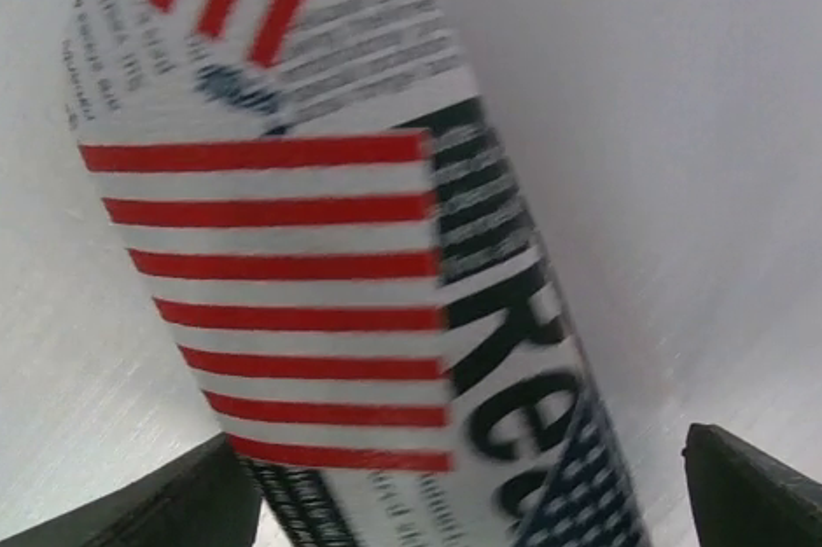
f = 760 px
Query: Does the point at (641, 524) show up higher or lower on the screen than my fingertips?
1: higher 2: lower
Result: 2
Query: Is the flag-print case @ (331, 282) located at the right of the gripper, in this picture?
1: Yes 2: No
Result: 2
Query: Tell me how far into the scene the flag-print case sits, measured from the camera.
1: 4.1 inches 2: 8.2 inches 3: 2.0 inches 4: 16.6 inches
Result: 1
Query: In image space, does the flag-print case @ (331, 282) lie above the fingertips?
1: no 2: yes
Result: 2
